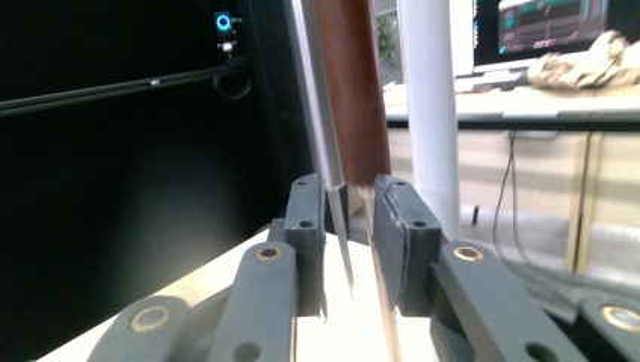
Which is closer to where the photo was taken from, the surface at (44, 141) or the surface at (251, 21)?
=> The surface at (44, 141) is closer to the camera.
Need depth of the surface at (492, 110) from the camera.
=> 1.086 meters, roughly.
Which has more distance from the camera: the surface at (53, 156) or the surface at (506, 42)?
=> The surface at (506, 42) is farther.
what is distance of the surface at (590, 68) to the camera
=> Somewhere near 1.054 meters.
